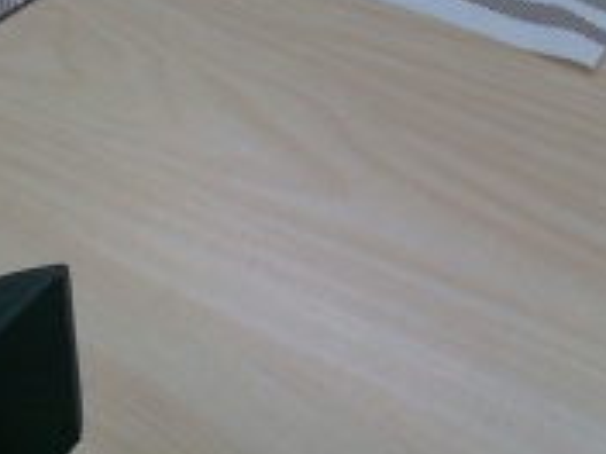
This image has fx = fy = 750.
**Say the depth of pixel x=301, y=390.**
About 16.8 centimeters from the camera.

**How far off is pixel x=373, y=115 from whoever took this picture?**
About 22.6 centimeters.

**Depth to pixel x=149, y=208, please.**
The depth is 20.5 centimeters.

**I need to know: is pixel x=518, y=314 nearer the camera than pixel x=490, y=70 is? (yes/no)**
Yes.

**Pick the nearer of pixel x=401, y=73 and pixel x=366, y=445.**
Pixel x=366, y=445 is closer to the camera.

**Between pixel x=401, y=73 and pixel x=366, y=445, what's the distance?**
About 12.5 centimeters.

